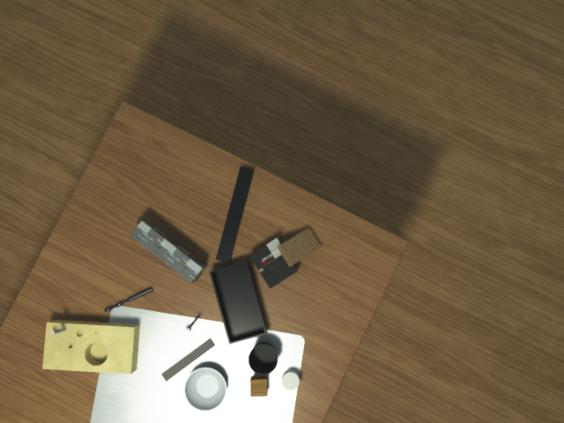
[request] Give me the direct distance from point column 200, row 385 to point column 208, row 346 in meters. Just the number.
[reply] 0.088
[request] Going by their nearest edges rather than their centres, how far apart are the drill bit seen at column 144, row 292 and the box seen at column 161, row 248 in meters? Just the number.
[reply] 0.070
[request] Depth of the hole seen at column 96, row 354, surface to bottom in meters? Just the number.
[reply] 0.035
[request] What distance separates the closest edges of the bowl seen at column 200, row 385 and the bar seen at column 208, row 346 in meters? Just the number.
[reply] 0.022
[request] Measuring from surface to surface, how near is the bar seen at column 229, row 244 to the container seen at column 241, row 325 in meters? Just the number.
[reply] 0.006
